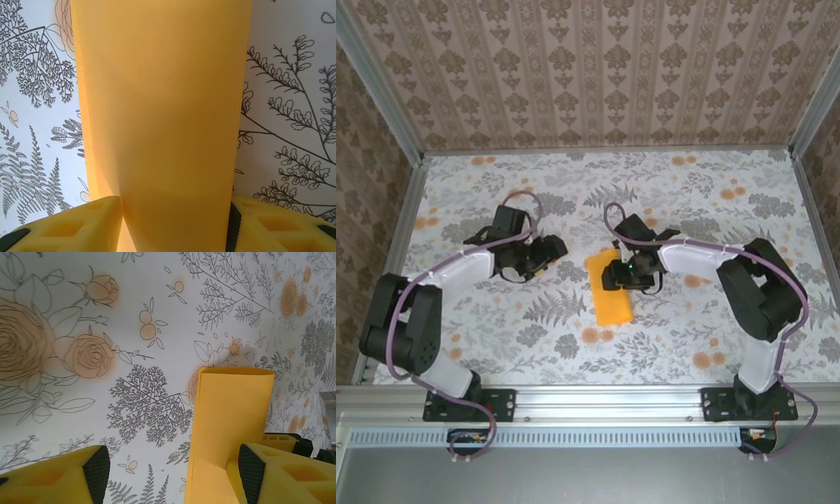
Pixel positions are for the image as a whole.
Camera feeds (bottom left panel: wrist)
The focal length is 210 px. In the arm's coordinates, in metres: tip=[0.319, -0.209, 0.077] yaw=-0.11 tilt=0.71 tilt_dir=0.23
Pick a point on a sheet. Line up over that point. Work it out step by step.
Sheet: pixel (231, 415)
Spot straight below the gripper: (116, 413)
Error right in the picture ≈ 0.106 m
Error up in the picture ≈ -0.025 m
Picture right, in the arm's axes = (cos(yaw), sin(yaw)) = (cos(-0.11), sin(-0.11)) = (0.994, -0.110)
Picture up, in the arm's axes = (-sin(yaw), cos(yaw)) = (0.110, 0.994)
Move = error right * picture right + error up * picture up = 0.106 * (0.994, -0.110) + (-0.025) * (0.110, 0.994) = (0.103, -0.037) m
Target = tip + move = (0.319, -0.209) + (0.103, -0.037) = (0.422, -0.246) m
Distance to move = sqrt(0.103^2 + (-0.037)^2) = 0.109 m
Lined up before the move (within 0.02 m)? 0.109 >= 0.02, so no
